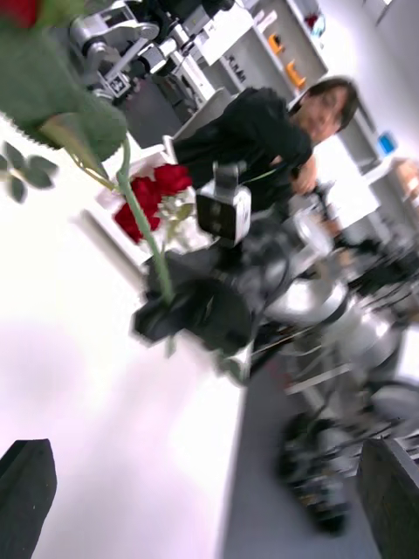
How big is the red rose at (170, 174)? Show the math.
True size: about 6.6 cm
Opposite edges: (167, 164), (178, 193)
Size in the image = sqrt((178 - 167)^2 + (193 - 164)^2) = 31 px
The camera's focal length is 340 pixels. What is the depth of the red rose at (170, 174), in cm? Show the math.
Depth = focal length * true size / size in the image = 340 * 6.6 / 31 = 72.4 cm
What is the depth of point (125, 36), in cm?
181.3
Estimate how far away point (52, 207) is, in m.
0.565
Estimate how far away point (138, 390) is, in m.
0.510
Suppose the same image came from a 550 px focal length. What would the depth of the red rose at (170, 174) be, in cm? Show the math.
Depth = focal length * true size / size in the image = 550 * 6.6 / 31 = 117.1 cm
